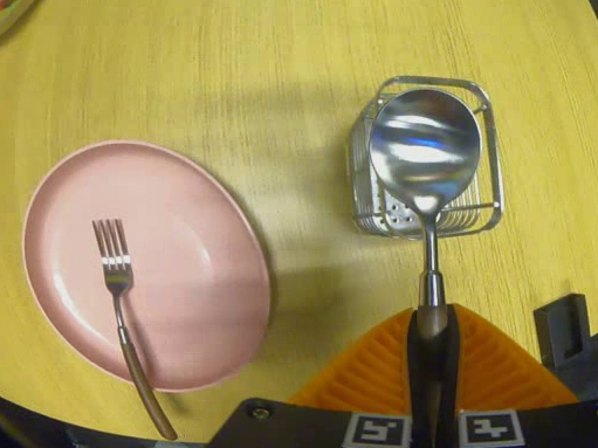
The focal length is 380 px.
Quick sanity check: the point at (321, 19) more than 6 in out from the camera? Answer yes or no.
Yes
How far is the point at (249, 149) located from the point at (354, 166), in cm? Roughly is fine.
8
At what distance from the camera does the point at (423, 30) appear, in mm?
302
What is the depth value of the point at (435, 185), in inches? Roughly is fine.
5
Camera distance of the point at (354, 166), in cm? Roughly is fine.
27
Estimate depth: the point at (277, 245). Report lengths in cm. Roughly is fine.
29
